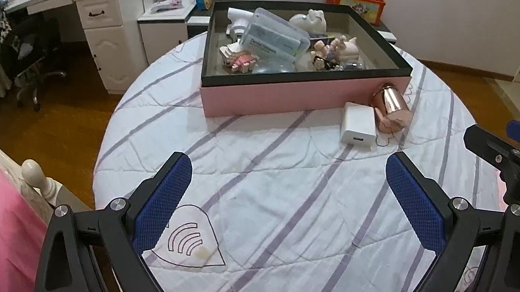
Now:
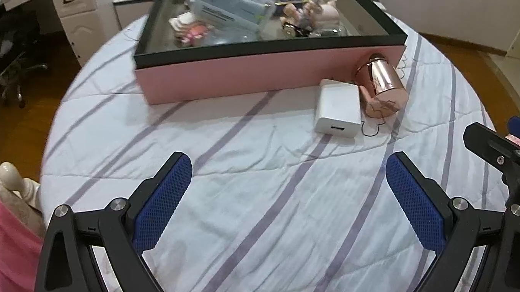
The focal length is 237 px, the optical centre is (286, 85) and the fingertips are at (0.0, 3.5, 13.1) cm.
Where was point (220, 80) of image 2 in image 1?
[269, 100]
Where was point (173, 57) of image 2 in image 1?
[231, 80]
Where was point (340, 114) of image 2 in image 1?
[360, 128]
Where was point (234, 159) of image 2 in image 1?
[281, 159]
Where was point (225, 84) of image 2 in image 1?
[272, 103]
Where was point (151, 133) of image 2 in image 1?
[212, 139]
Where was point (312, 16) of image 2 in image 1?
[337, 51]
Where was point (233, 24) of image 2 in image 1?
[275, 56]
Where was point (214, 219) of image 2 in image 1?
[268, 203]
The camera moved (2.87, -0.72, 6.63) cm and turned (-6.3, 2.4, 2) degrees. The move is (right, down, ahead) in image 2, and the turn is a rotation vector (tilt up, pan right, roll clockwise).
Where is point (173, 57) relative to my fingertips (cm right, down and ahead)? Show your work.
In image 1: (231, 80)
Lens distortion: too large to triangulate
Depth ≈ 17.9 cm
Right of the camera ≈ -9.4 cm
Down from the camera ≈ -2.4 cm
From the fingertips = (right, down, depth) - fingertips = (-9.4, -2.4, 17.9) - (0.0, 3.5, 13.1) = (-9.4, -5.9, 4.8) cm
Is that point where the fingertips would close? no
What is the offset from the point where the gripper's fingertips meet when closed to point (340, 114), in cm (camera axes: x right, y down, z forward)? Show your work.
In image 1: (360, 128)
Lens distortion: too large to triangulate
Depth ≈ 20.0 cm
Right of the camera ≈ 4.7 cm
Down from the camera ≈ 2.5 cm
From the fingertips = (right, down, depth) - fingertips = (4.7, 2.5, 20.0) - (0.0, 3.5, 13.1) = (4.7, -1.0, 6.9) cm
Is that point where the fingertips would close? no
